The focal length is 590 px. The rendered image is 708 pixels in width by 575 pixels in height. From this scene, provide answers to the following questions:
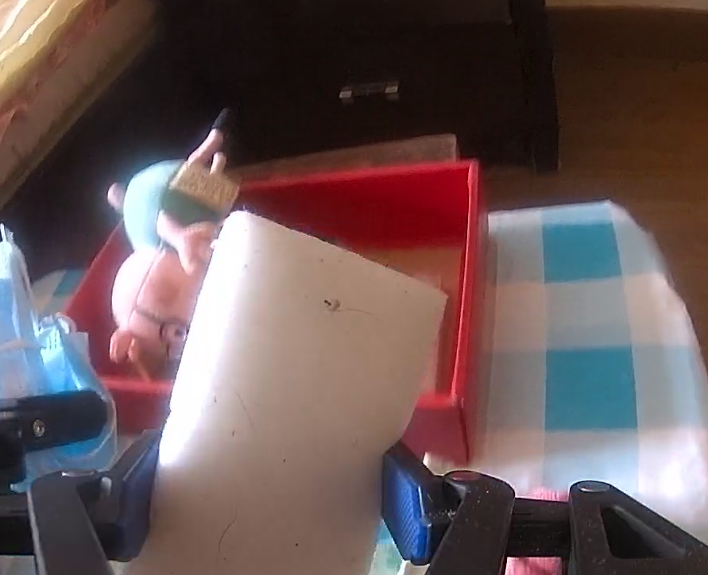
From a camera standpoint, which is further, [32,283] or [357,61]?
[357,61]

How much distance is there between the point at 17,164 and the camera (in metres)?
0.587

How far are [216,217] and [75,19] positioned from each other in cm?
46.3

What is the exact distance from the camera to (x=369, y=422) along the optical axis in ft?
0.382

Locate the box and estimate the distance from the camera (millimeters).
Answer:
(469, 305), 311 millimeters

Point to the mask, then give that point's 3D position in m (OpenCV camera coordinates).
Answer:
(7, 312), at (-0.123, 0.008, 0.186)

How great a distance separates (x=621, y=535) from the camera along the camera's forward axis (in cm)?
7.8

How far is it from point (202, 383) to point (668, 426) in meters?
0.289

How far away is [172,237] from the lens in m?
0.375

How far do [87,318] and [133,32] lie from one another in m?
0.551

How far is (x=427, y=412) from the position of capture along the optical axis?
0.925ft

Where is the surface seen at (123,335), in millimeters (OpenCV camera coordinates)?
(-152, 32, 371)

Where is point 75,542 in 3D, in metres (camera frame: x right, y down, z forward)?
(-0.036, 0.034, 0.067)

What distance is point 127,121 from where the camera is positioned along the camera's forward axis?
756mm

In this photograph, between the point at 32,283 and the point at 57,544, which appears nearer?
the point at 57,544

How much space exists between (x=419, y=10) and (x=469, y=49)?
0.285ft

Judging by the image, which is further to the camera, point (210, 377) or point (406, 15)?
point (406, 15)

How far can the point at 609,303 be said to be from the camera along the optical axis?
366 mm

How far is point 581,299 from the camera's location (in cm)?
37.4

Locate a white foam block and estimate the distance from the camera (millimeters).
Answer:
[300,383], 113 millimeters
